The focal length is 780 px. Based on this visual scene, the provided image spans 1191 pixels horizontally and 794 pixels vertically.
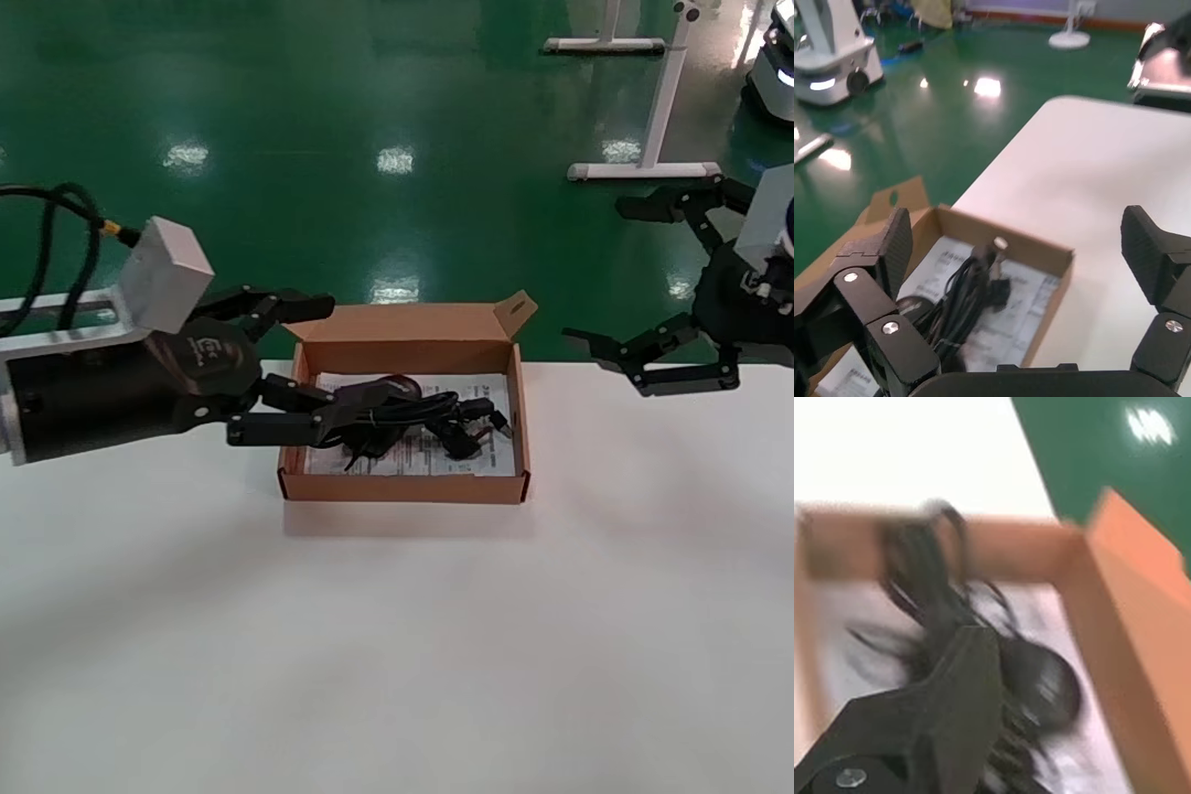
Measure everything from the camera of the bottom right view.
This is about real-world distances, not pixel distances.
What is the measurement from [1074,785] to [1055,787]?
0.013 metres

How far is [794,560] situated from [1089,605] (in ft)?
0.585

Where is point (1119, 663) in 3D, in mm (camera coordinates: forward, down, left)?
(496, 44, -81)

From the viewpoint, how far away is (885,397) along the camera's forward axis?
0.619 m

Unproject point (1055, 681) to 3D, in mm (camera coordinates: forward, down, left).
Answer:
(473, 52, -39)

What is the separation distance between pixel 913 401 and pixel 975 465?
0.071 meters

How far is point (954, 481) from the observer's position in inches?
23.19

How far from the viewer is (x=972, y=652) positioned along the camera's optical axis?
14.0 centimetres

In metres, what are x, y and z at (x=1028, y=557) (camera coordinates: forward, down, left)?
(0.517, -0.025, -0.025)

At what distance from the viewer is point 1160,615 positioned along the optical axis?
0.529m

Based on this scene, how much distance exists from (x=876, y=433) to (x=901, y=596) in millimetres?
163

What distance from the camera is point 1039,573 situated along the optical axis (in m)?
0.530

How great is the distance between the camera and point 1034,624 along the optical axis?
20.68 inches

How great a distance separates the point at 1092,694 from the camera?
0.510 m

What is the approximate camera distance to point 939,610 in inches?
18.13

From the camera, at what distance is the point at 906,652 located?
47.5cm

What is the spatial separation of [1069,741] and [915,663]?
0.337ft

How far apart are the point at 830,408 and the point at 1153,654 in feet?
0.950
